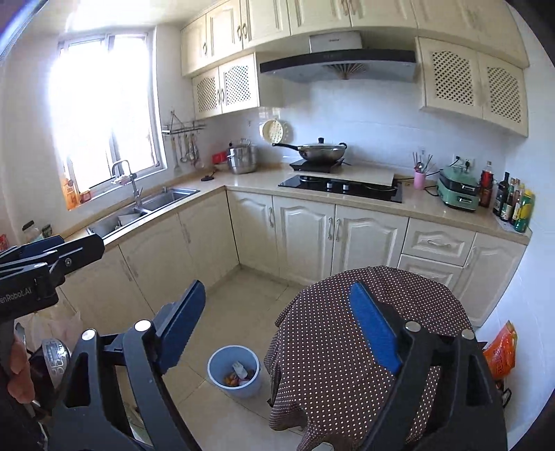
The point at (x=348, y=108) appears at a camera distance of 4.3 feet.
Between the point at (x=216, y=49) and the point at (x=191, y=80), the more distant from the lens is the point at (x=191, y=80).
Between the point at (x=395, y=246) and the point at (x=347, y=241), the one lying at greater depth is the point at (x=347, y=241).
The vector from the point at (x=348, y=108) to the point at (x=216, y=49) has a length of 3.5 feet.
The image puts the point at (x=264, y=224) at a depth of 4.7 feet.
